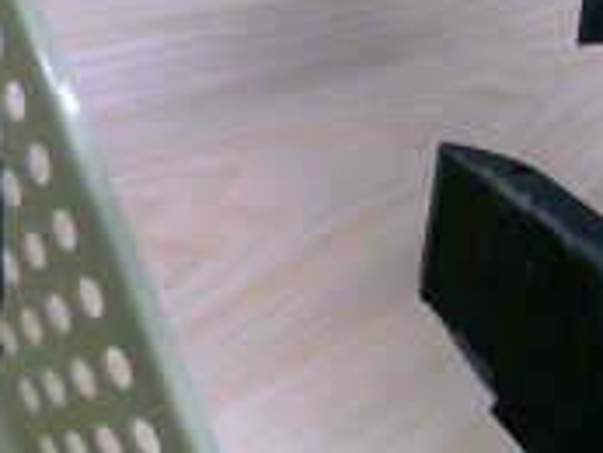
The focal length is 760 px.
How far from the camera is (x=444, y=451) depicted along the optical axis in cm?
30.0

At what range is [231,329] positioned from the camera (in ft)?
0.839

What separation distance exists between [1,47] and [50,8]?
10.3 centimetres

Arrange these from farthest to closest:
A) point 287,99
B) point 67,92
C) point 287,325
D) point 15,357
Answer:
point 287,99
point 287,325
point 15,357
point 67,92

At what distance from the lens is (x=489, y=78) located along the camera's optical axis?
1.294ft

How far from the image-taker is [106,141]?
0.245 m

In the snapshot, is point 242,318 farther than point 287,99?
No

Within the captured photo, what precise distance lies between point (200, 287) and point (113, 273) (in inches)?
4.22

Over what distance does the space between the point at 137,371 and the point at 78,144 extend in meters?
0.046

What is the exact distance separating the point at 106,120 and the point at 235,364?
0.299ft

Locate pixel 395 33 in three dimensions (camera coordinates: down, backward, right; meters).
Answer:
(-0.090, -0.359, 0.042)

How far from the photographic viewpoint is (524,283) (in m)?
0.086

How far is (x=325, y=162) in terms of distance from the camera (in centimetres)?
30.6

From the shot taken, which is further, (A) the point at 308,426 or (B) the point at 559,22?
(B) the point at 559,22

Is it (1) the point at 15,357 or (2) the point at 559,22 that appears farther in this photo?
(2) the point at 559,22

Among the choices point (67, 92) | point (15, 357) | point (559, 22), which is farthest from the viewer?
point (559, 22)

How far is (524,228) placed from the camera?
0.086 meters

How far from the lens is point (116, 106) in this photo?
0.251 meters

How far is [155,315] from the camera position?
146 mm

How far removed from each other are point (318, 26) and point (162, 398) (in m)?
0.220

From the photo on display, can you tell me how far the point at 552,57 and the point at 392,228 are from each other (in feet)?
0.592

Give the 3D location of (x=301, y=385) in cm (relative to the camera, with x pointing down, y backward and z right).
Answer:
(5.3, -26.8, -0.1)

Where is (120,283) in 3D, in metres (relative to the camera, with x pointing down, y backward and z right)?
(0.011, -0.146, -0.035)
